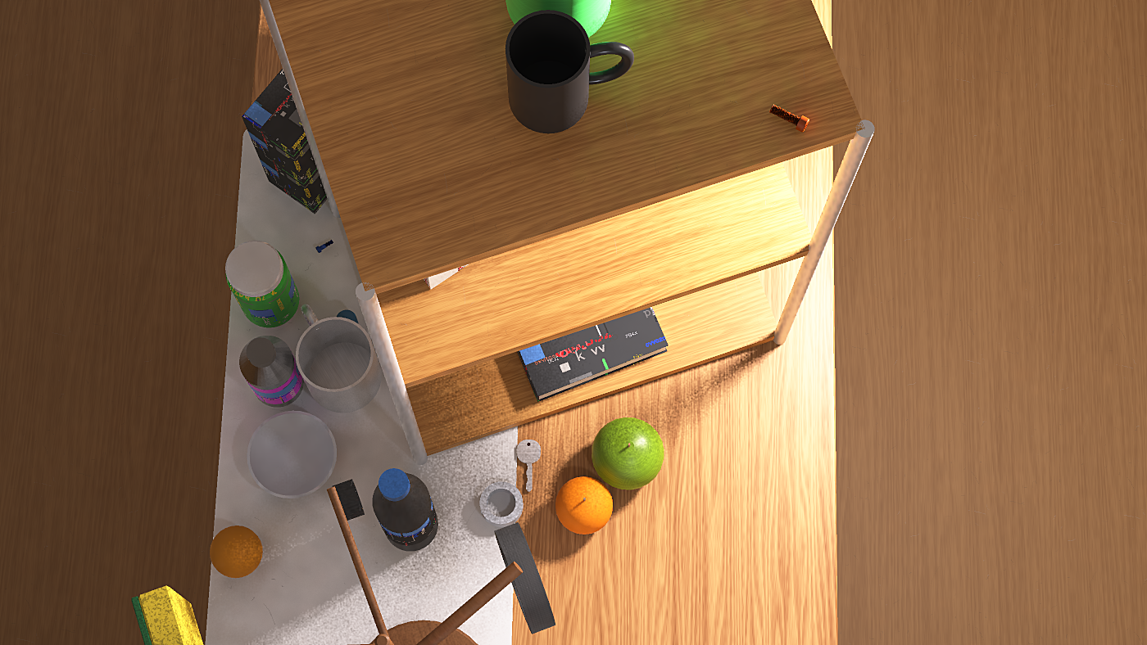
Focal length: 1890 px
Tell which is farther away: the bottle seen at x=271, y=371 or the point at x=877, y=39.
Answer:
point at x=877, y=39
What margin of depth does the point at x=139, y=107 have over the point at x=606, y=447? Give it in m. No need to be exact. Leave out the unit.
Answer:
1.1
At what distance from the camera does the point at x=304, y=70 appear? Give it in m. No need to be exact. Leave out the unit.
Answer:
1.6
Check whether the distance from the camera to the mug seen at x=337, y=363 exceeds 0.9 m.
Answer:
Yes
